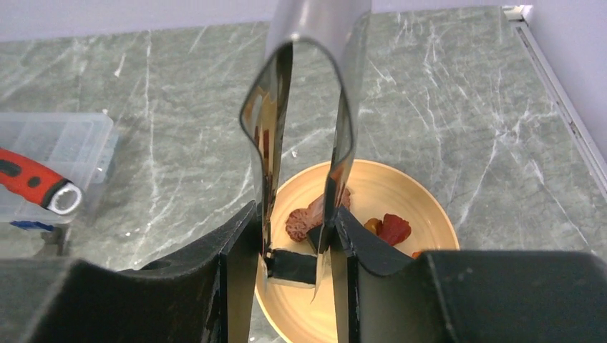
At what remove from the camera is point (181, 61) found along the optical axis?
46.5 centimetres

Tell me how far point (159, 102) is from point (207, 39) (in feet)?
0.435

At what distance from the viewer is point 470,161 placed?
14.44 inches

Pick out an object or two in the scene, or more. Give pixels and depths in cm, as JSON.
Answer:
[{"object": "yellow plate", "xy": [422, 207], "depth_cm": 32.3}, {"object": "black-and-white roll", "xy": [293, 266], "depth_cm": 13.0}]

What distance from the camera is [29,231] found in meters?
0.349

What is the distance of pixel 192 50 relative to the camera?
1.561 feet

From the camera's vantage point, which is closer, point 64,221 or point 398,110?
point 64,221

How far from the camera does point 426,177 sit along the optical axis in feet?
1.178

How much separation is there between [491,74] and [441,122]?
4.60 inches

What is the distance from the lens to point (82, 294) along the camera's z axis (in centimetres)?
3.6

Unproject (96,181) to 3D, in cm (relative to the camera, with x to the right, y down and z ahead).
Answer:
(-23.2, 1.2, 33.7)

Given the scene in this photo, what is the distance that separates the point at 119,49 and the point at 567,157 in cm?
64.2

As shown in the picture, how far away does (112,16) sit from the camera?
0.485m

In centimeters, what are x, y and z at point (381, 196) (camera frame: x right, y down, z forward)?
(7.9, 2.9, 33.9)

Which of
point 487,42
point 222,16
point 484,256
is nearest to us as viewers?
point 484,256

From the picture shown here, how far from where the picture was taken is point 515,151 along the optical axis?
1.216 ft

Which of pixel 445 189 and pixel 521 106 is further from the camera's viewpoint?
pixel 521 106

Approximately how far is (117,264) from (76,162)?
11.9 centimetres
